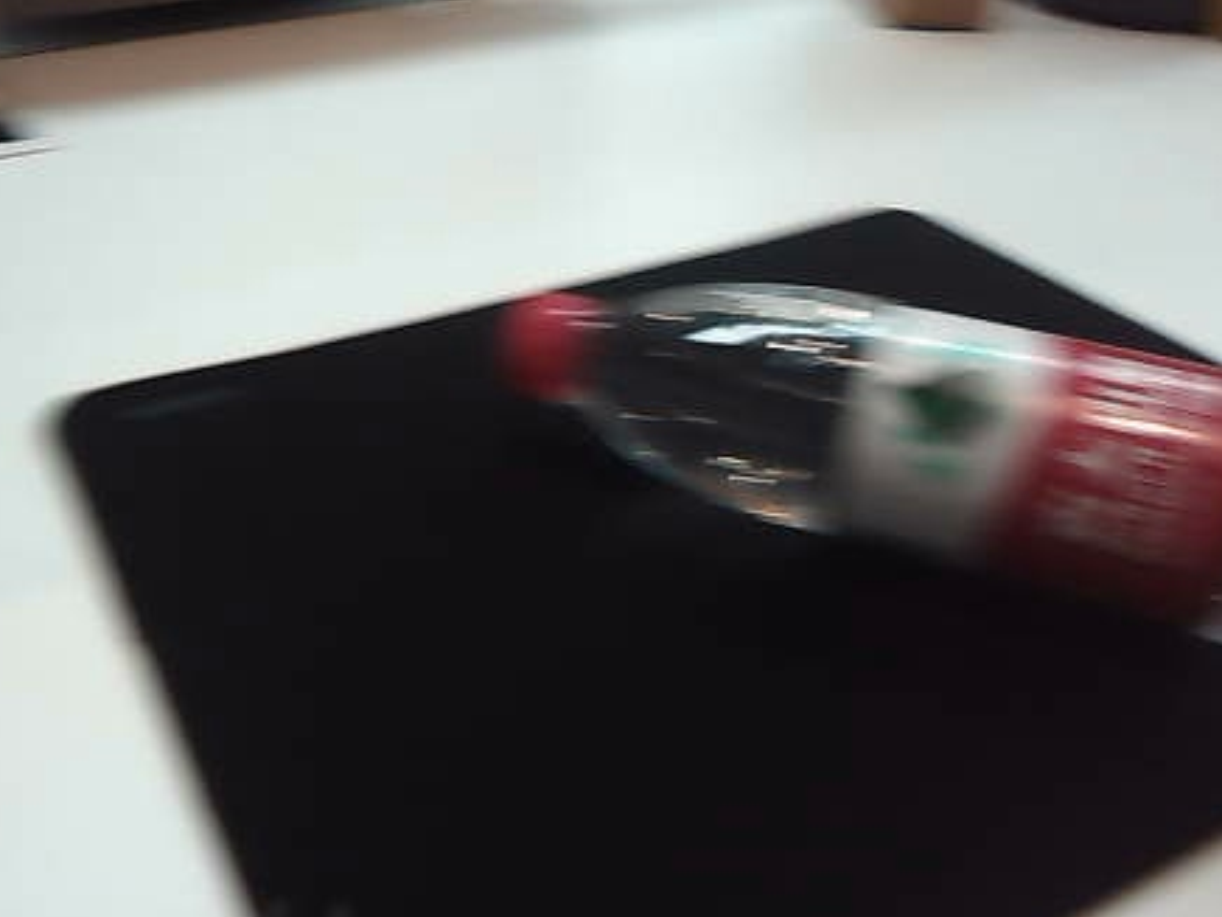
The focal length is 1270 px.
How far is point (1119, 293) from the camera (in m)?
0.473
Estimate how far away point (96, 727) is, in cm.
29.3
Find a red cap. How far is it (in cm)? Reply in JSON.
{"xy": [545, 335], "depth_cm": 35.8}
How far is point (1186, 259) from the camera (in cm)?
49.7
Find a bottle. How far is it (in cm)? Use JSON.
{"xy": [1122, 475], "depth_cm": 28.7}
